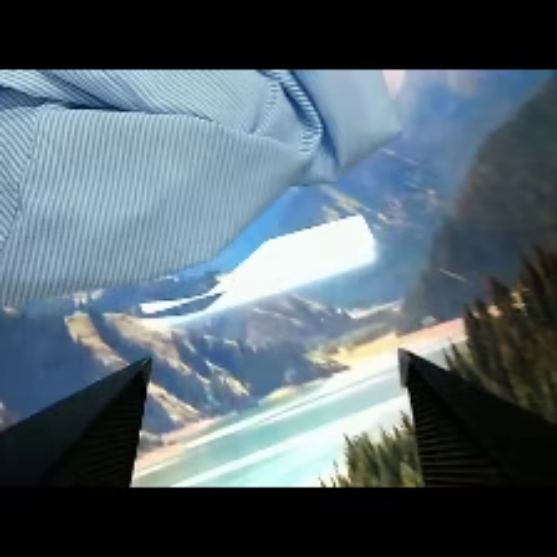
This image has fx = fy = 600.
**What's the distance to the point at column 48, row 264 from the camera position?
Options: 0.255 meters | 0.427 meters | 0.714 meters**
0.427 meters

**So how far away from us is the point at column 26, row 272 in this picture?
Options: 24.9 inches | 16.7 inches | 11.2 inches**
16.7 inches

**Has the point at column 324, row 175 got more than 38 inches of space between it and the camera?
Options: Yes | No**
No

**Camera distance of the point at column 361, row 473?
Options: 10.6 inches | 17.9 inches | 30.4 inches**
17.9 inches

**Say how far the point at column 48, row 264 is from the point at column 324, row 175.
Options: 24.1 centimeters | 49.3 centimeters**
24.1 centimeters

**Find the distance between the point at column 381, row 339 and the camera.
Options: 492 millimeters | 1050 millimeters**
492 millimeters

